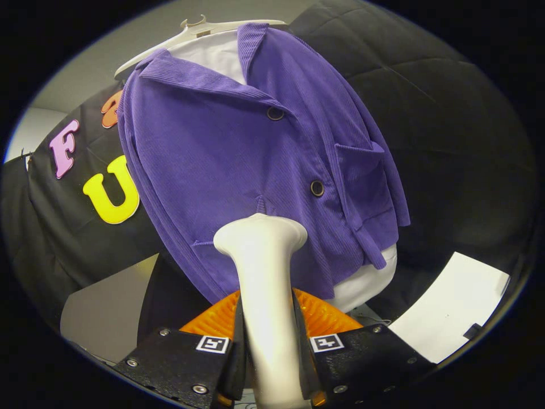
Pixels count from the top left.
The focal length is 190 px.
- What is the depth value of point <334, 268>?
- Around 272 mm.
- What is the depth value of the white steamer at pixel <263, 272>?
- Around 122 mm.
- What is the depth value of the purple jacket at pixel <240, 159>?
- Around 234 mm.
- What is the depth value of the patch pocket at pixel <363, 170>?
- Around 245 mm.
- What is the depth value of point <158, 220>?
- Around 248 mm.
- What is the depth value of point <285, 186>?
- Around 249 mm.
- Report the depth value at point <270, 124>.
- Around 221 mm.
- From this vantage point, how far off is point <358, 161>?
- Around 238 mm.
